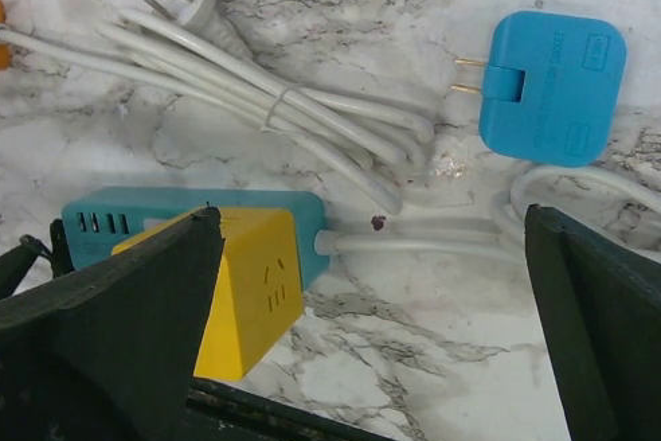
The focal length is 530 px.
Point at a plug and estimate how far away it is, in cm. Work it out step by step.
Position in the image: (555, 67)
Edge pixels: (522, 157), (549, 13)
Apparent size = sqrt((549 - 522)^2 + (157 - 13)^2) = 147 px
Real size ≈ 6.3 cm
Depth = focal length * real size / apparent size = 530 * 6.3 / 147 = 22.7 cm
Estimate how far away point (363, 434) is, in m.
0.33
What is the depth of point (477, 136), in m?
0.26
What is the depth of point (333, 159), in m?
0.25
